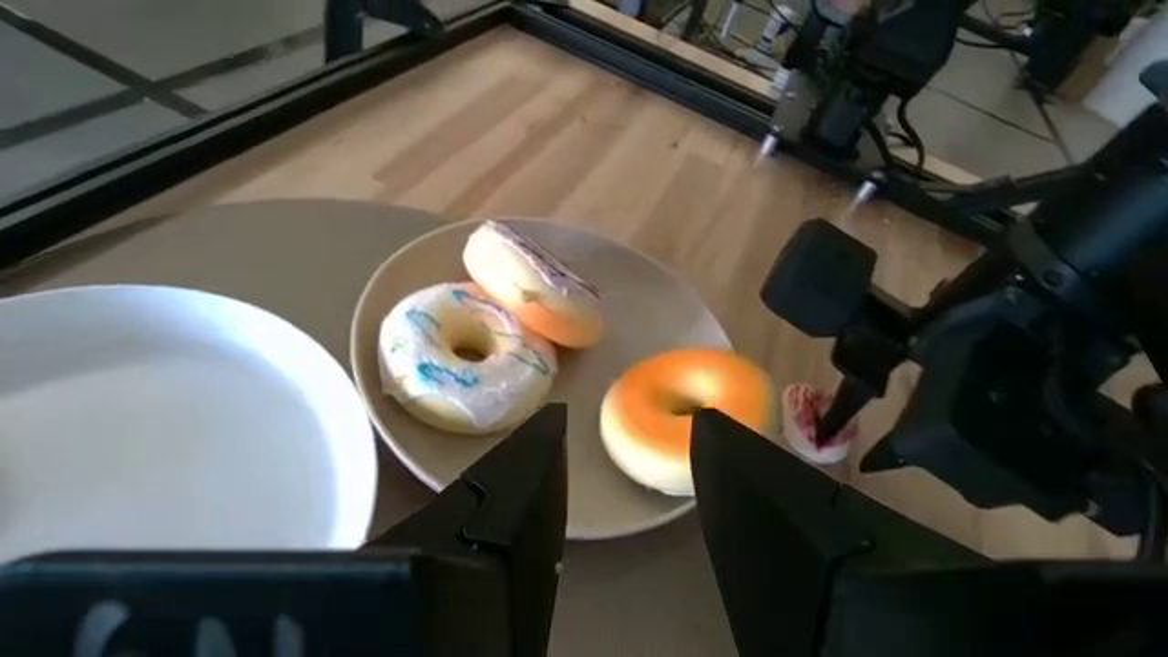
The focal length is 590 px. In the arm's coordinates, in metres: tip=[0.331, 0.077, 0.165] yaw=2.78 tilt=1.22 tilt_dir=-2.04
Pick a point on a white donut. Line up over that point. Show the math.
White donut: pixel (468, 365)
Where the gripper would land: below the image
Error right in the image ≈ -0.036 m
Error up in the image ≈ 0.121 m
Image right, in the arm's axes = (cos(yaw), sin(yaw)) = (cos(2.78), sin(2.78)) = (-0.935, 0.354)
Image up, in the arm's axes = (-sin(yaw), cos(yaw)) = (-0.354, -0.935)
Move = error right × image right + error up × image up = -0.036 × (-0.935, 0.354) + 0.121 × (-0.354, -0.935) = (-0.009, -0.126) m
Goal = tip + move = (0.331, 0.077) + (-0.009, -0.126) = (0.322, -0.049) m
Length of the move = √((-0.009)² + (-0.126)²) = 0.126 m
Lined up already (within 0.02 m)? 0.126 ≥ 0.02, so no
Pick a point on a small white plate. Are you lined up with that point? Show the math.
Small white plate: pixel (188, 435)
Where the gripper would land: below the image
Error right in the image ≈ -0.143 m
Error up in the image ≈ 0.087 m
Image right, in the arm's axes = (cos(yaw), sin(yaw)) = (cos(2.78), sin(2.78)) = (-0.935, 0.354)
Image up, in the arm's axes = (-sin(yaw), cos(yaw)) = (-0.354, -0.935)
Move = error right × image right + error up × image up = -0.143 × (-0.935, 0.354) + 0.087 × (-0.354, -0.935) = (0.103, -0.132) m
Goal = tip + move = (0.331, 0.077) + (0.103, -0.132) = (0.434, -0.055) m
Length of the move = √(0.103² + (-0.132)²) = 0.167 m
Lined up (within 0.02 m)? 0.167 ≥ 0.02, so no
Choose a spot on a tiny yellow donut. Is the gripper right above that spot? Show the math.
Tiny yellow donut: pixel (687, 380)
Where the gripper would land: below the image
Error right in the image ≈ 0.067 m
Error up in the image ≈ 0.131 m
Image right, in the arm's axes = (cos(yaw), sin(yaw)) = (cos(2.78), sin(2.78)) = (-0.935, 0.354)
Image up, in the arm's axes = (-sin(yaw), cos(yaw)) = (-0.354, -0.935)
Move = error right × image right + error up × image up = 0.067 × (-0.935, 0.354) + 0.131 × (-0.354, -0.935) = (-0.109, -0.099) m
Goal = tip + move = (0.331, 0.077) + (-0.109, -0.099) = (0.222, -0.022) m
Length of the move = √((-0.109)² + (-0.099)²) = 0.147 m
Lined up (within 0.02 m)? 0.147 ≥ 0.02, so no
